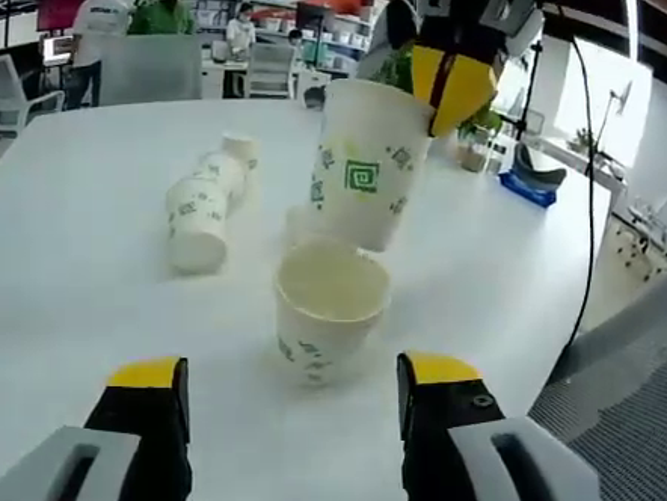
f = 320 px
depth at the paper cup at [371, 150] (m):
0.15
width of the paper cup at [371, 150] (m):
0.06
